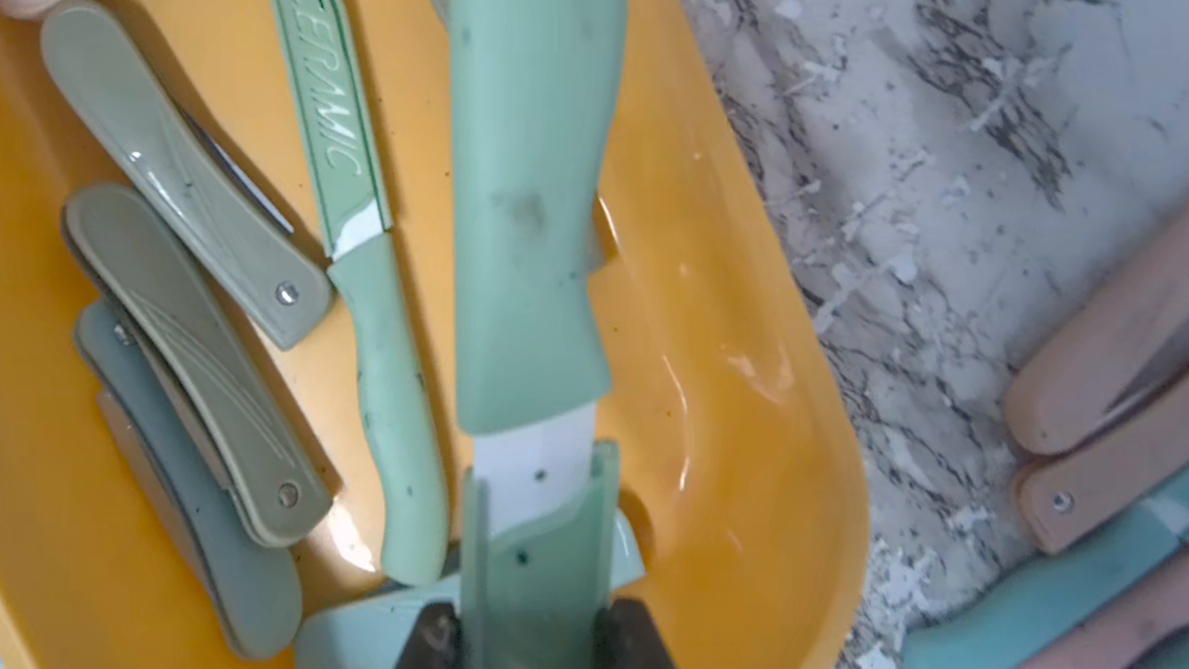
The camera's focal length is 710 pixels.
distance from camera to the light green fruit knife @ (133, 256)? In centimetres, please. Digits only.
17.6
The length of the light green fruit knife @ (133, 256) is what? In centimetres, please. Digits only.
9.8
